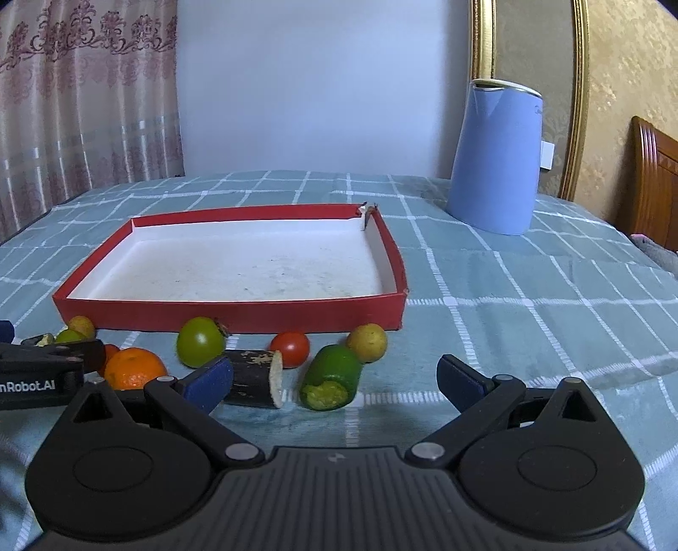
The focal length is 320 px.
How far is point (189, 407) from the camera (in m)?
0.071
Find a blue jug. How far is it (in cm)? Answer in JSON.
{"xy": [495, 169], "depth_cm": 38.9}
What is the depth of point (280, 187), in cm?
57.0
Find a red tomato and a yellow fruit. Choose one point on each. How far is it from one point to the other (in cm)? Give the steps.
Red tomato: pixel (293, 345), depth ~ 19.9 cm
Yellow fruit: pixel (368, 341), depth ~ 19.9 cm
Offset across the image ~ 4.8 cm
Depth offset = 19.9 - 19.9 = 0.0 cm
Distance = sqrt(offset across the image**2 + depth offset**2) = sqrt(4.8**2 + 0.0**2) = 4.8 cm
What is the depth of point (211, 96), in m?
1.092
